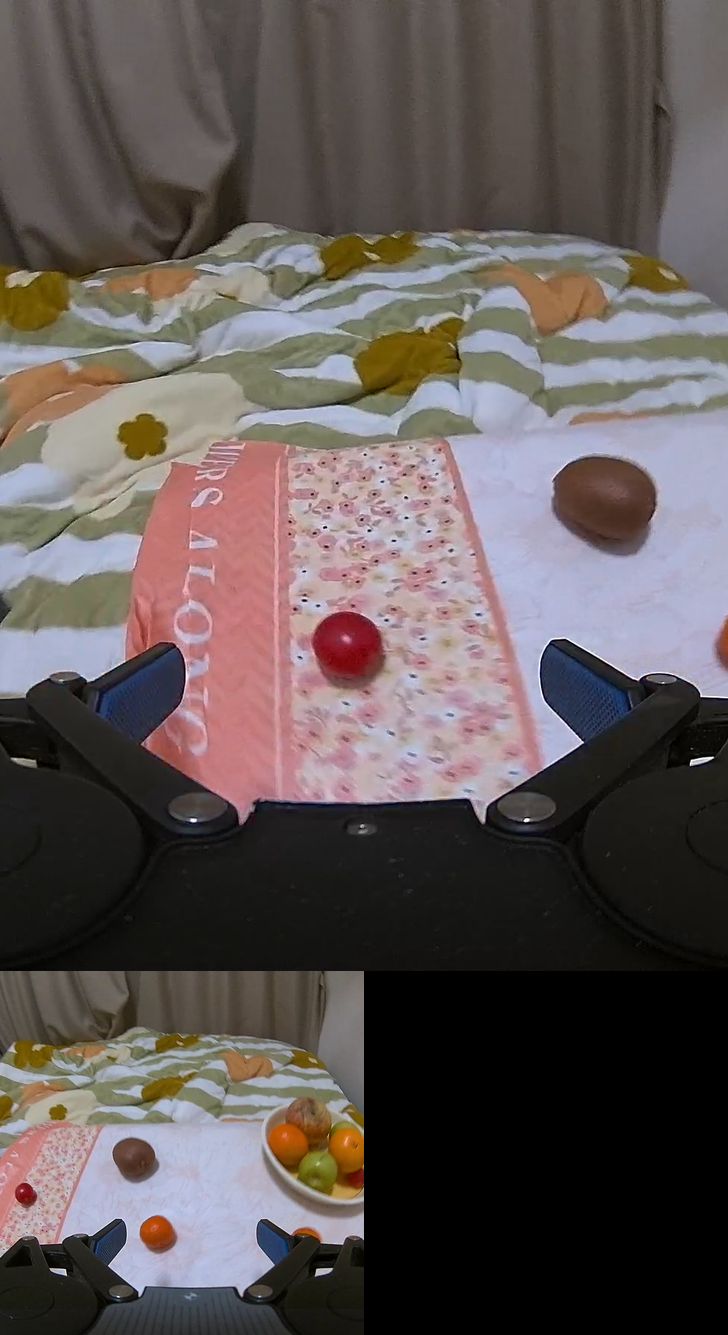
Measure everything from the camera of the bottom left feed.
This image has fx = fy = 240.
Prompt: 10 centimetres of clearance, enough for the brown kiwi at x=133, y=1157? Write 1 for yes and 0 for no.
Response: 1

